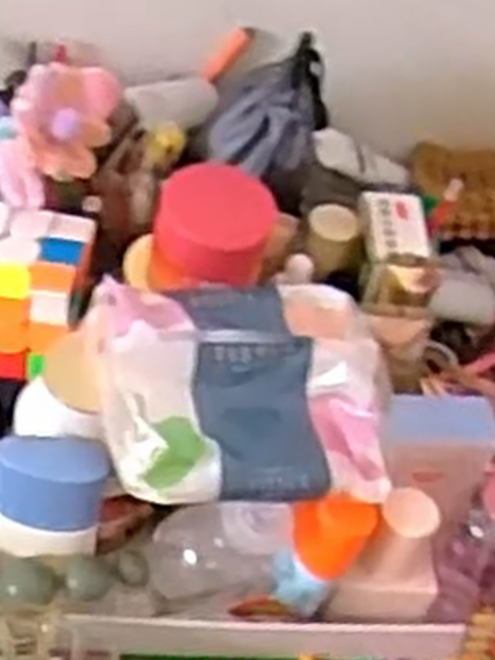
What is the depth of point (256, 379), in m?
0.488
